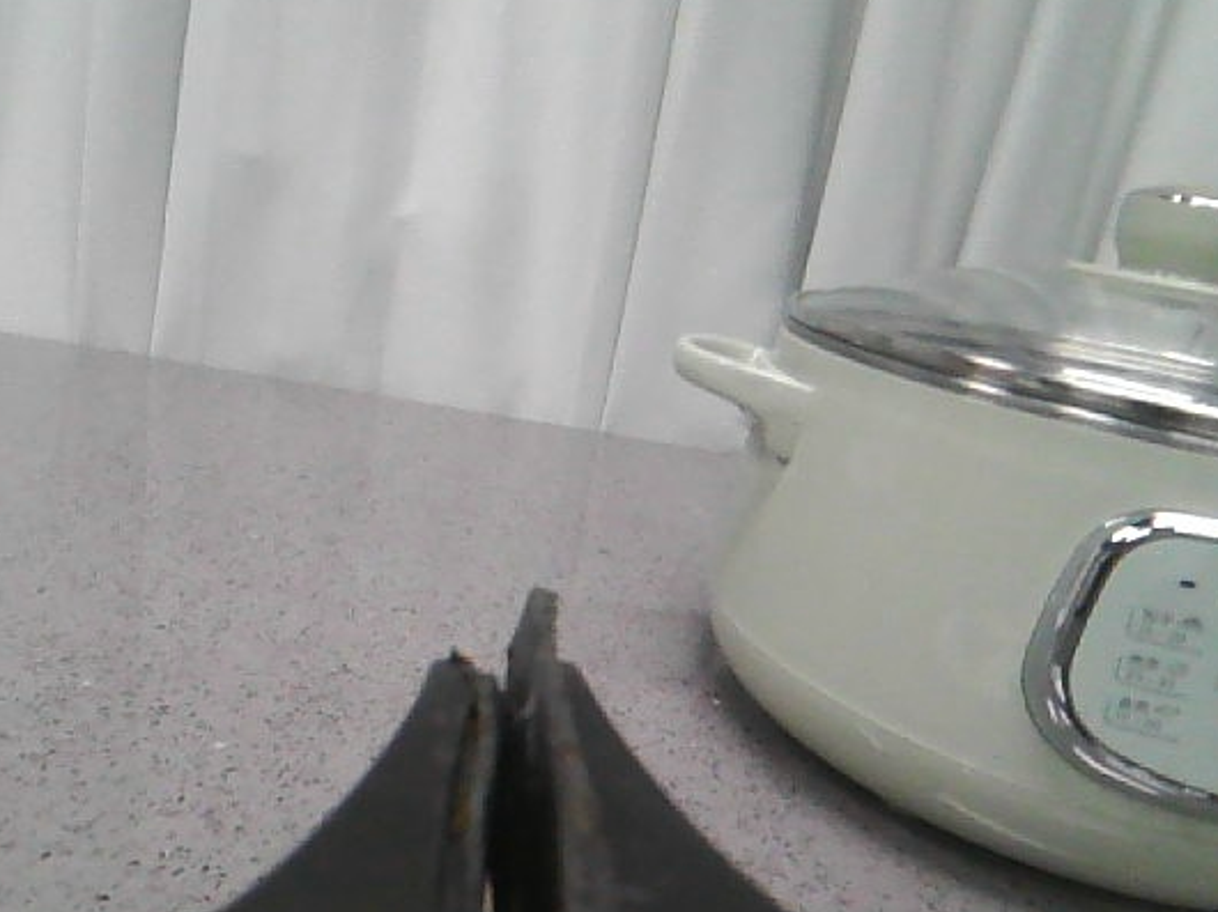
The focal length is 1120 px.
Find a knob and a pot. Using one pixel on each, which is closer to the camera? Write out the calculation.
Knob: pixel (1182, 235), depth ~ 35.1 cm
Pot: pixel (998, 607), depth ~ 29.6 cm
Comparison: 29.6 < 35.1
Answer: pot
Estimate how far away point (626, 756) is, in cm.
10.0
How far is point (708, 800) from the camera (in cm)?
33.5
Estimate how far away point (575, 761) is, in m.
0.097
